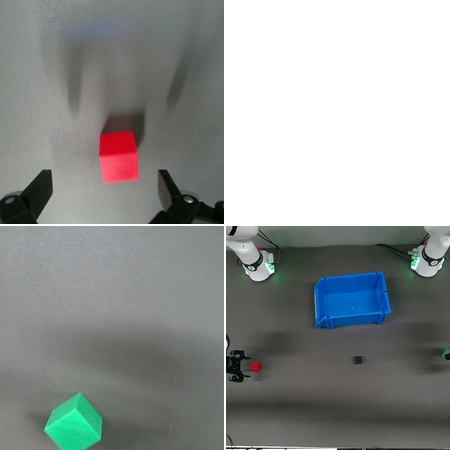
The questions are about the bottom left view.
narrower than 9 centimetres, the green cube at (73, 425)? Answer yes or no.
yes
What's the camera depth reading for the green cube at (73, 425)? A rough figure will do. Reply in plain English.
About 21 centimetres.
